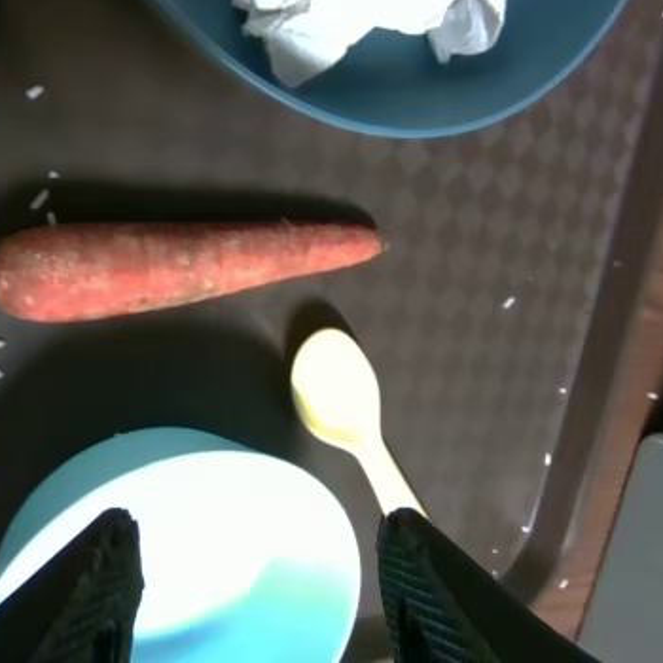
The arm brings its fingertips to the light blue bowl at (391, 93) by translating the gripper 4 cm right, 5 cm up and 13 cm forward.
